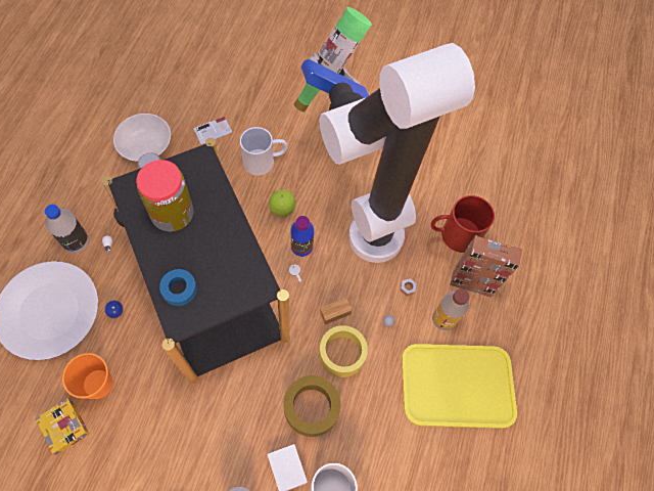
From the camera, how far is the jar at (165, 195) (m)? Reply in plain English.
The camera is separated from the jar at (165, 195) by 0.97 meters.

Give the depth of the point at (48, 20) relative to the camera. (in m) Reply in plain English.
Along the camera's viewing axis, the point at (48, 20) is 1.64 meters out.

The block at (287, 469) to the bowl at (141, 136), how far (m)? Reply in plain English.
Between the block at (287, 469) and the bowl at (141, 136), the distance is 0.88 meters.

